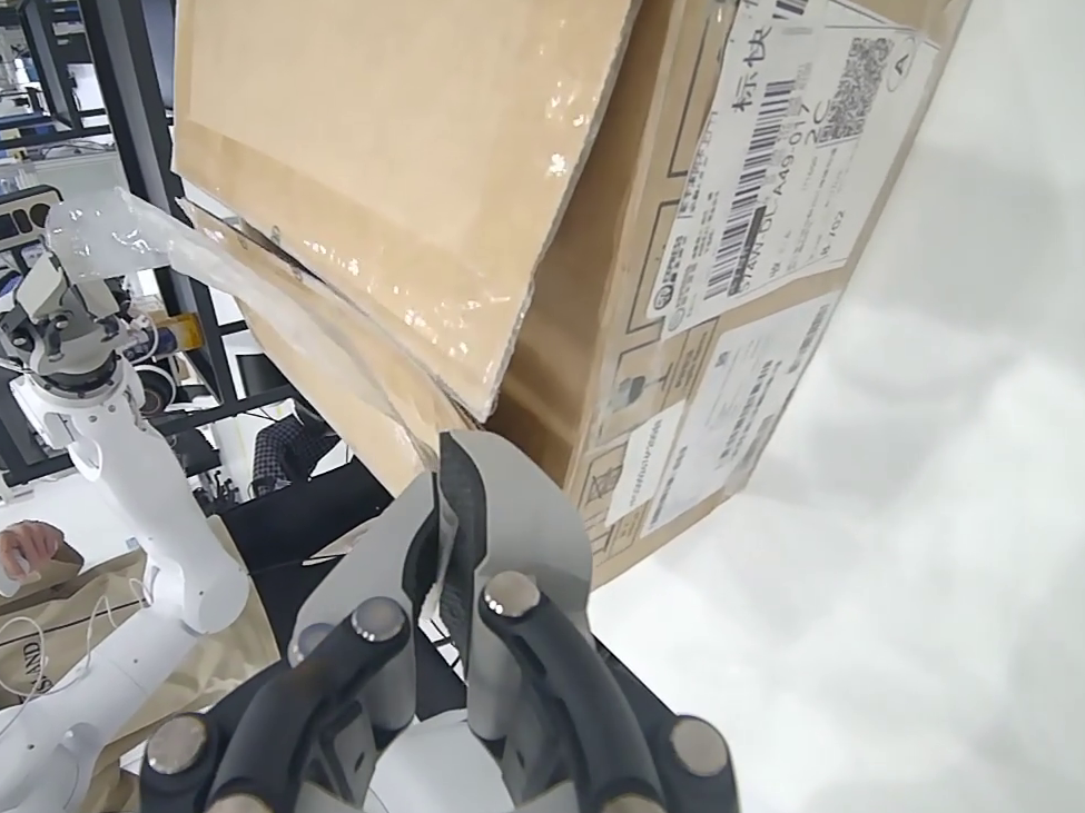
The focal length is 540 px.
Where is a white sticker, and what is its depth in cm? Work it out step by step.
Position in the image: (820, 88)
Endpoints: (751, 298), (847, 1)
Size in the image = √((847 − 751)² + (298 − 1)²) = 312 px
Actual size ≈ 8.1 cm
Depth = focal length × actual size ÷ size in the image = 540 × 8.1 ÷ 312 = 14.0 cm
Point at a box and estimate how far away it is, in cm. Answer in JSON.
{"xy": [583, 128], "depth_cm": 10.2}
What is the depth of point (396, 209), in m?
0.155
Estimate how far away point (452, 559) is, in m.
0.108
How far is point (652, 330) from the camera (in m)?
0.149
